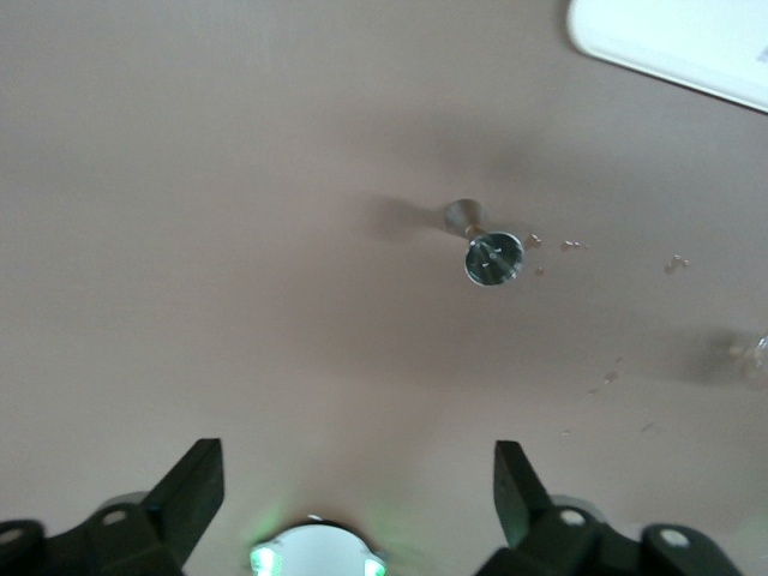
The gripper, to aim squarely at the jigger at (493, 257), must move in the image up.
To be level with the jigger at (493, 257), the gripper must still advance 8.3 inches.
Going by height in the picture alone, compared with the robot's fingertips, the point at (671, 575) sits lower.
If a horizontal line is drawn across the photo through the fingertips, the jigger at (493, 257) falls above it.
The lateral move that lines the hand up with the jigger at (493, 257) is 3.7 inches to the right.
